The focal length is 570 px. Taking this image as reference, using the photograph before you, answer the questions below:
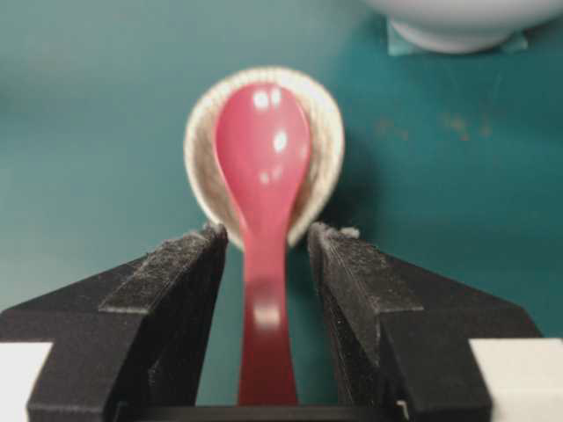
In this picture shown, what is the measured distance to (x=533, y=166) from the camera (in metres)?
0.238

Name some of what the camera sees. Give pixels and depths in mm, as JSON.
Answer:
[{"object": "spoon", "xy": [262, 168], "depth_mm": 218}]

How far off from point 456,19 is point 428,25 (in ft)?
0.044

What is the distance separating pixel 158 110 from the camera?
276 millimetres

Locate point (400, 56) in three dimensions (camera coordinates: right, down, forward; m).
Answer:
(0.061, -0.080, 0.282)

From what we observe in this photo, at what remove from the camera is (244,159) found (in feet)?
0.724

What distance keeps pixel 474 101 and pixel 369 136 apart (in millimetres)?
52

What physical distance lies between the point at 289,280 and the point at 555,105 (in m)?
0.145

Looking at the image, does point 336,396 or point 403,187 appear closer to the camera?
point 336,396

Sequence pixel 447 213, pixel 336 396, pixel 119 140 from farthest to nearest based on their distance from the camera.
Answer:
1. pixel 119 140
2. pixel 447 213
3. pixel 336 396

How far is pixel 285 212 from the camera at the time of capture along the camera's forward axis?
0.203 metres

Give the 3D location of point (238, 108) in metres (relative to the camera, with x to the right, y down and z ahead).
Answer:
(-0.016, -0.044, 0.229)

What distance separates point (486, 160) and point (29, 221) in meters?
0.196

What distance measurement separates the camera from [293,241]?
0.203 metres

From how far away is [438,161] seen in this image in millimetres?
244

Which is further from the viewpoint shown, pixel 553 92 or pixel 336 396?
pixel 553 92

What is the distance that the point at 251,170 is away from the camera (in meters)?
0.218

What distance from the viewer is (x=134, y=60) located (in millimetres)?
299
